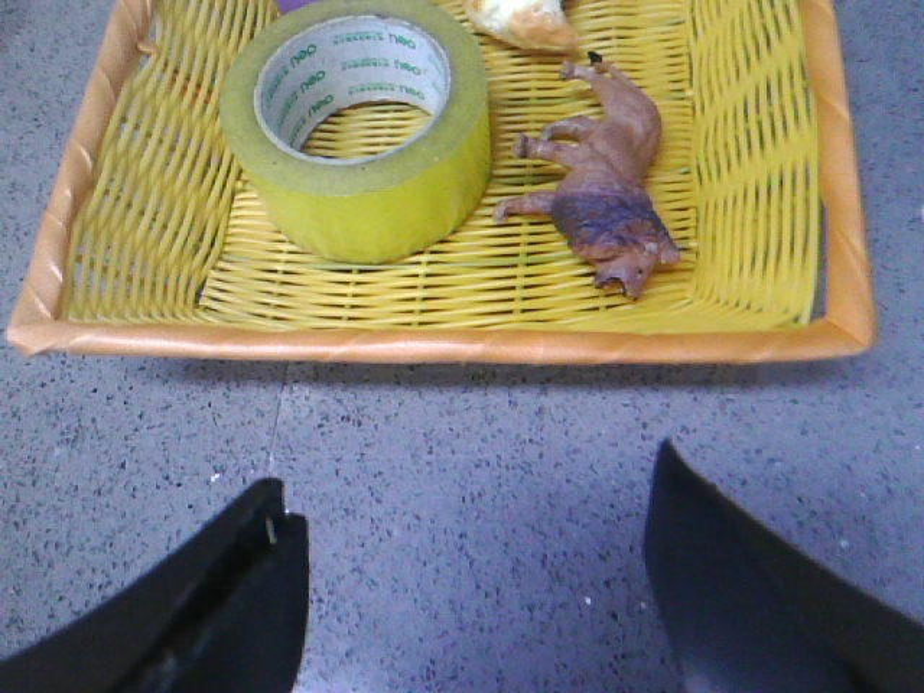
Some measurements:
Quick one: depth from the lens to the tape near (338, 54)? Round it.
13 inches.
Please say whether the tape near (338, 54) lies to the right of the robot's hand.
No.
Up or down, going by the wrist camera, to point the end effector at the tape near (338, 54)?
Up.
